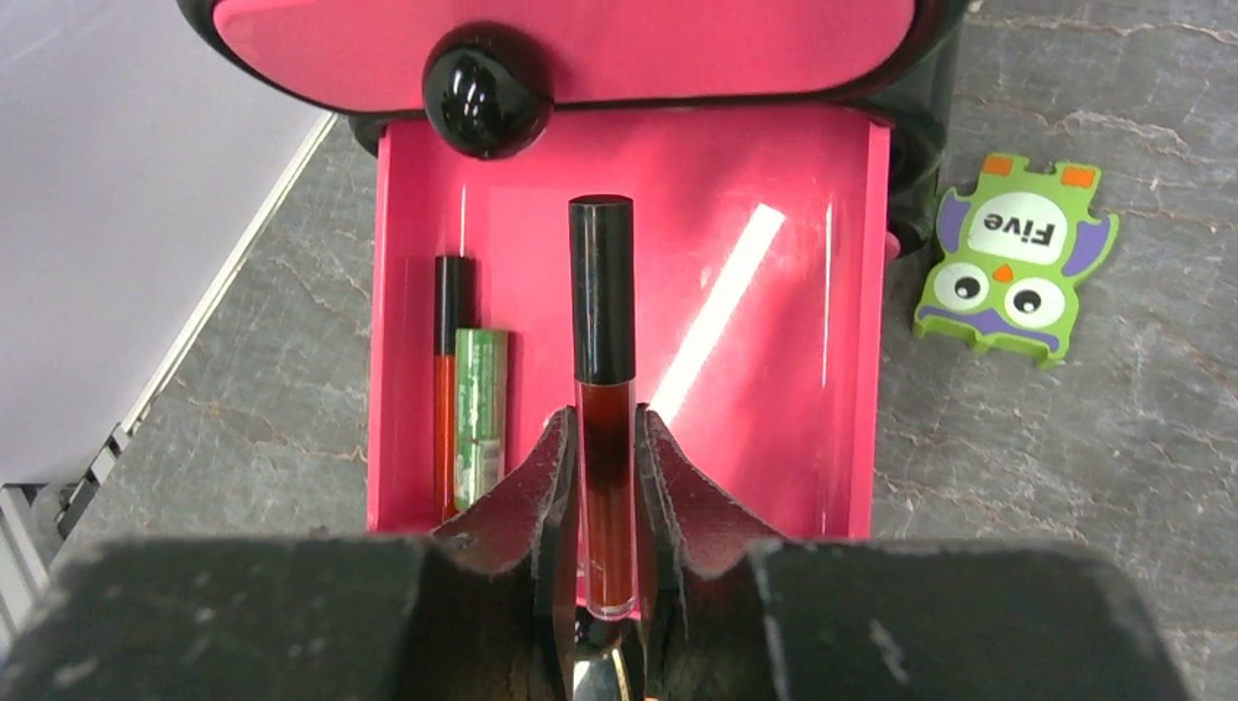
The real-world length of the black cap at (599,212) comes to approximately 39 millimetres.
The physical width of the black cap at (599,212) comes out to 12 millimetres.
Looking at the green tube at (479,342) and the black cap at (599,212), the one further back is the green tube.
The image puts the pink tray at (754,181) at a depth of 201 millimetres.
